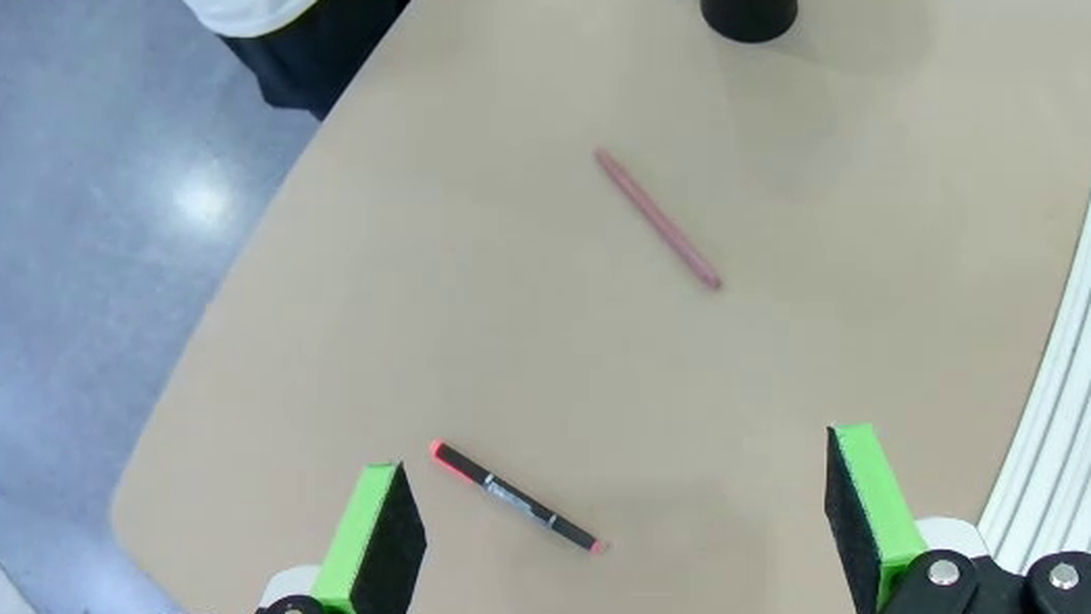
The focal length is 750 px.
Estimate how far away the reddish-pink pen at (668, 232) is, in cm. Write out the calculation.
Actual span ≈ 14.1 cm
Edge pixels: (597, 152), (718, 287)
Span in the image = sqrt((718 - 597)^2 + (287 - 152)^2) = 181 px
Distance = focal length * actual span / span in the image = 750 * 14.1 / 181 = 58.4 cm
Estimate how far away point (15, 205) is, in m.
1.860
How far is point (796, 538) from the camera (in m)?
0.477
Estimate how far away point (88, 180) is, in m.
1.837
